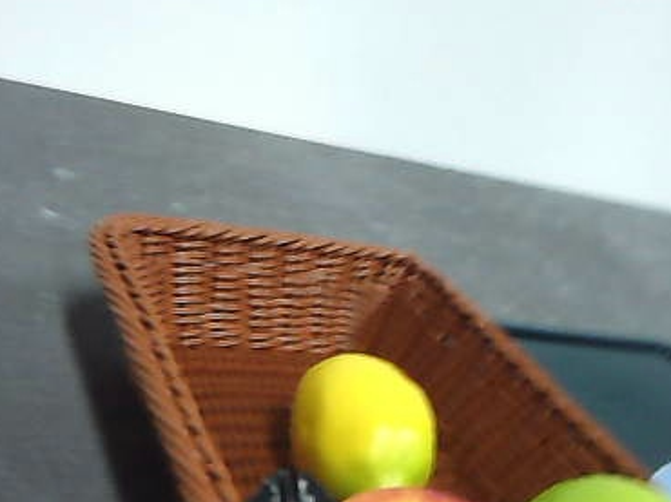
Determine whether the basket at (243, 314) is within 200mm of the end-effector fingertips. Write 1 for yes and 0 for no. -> 0
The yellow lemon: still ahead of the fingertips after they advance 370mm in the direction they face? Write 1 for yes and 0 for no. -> 0
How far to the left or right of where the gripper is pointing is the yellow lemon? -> 26mm right, approximately.
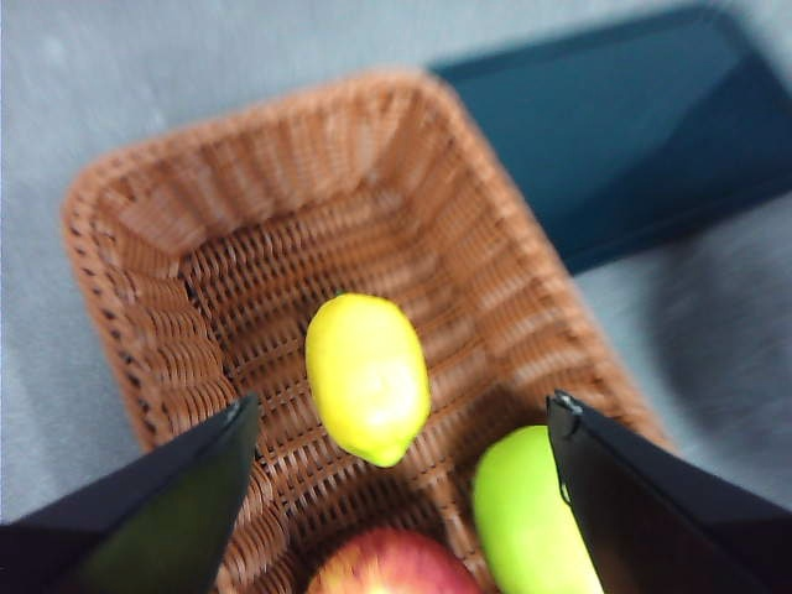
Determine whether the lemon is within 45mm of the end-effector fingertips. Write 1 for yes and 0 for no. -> 0
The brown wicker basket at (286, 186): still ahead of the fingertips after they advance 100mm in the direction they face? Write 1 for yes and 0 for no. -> 1
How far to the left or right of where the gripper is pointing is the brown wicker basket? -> 65mm left, approximately.
